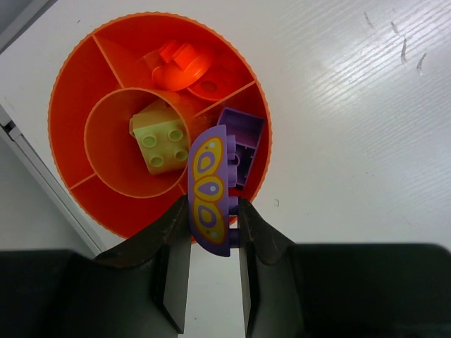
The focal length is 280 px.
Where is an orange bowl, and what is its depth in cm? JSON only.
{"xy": [70, 113], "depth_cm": 18.9}
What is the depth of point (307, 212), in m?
0.264
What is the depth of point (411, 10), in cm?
21.7
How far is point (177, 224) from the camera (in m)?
0.103
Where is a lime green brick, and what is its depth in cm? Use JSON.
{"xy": [161, 136], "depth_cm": 16.7}
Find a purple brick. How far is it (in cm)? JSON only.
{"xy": [243, 144], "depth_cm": 18.1}
